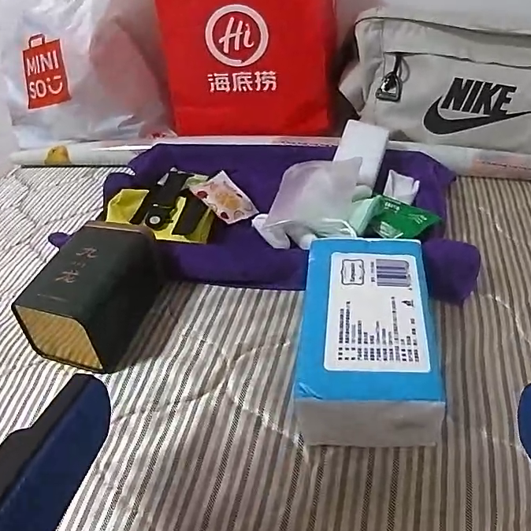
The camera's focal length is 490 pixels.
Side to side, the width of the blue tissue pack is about 87 mm.
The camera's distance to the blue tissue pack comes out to 270 mm.
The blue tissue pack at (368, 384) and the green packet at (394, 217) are 206 mm apart.
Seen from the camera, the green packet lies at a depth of 443 mm.
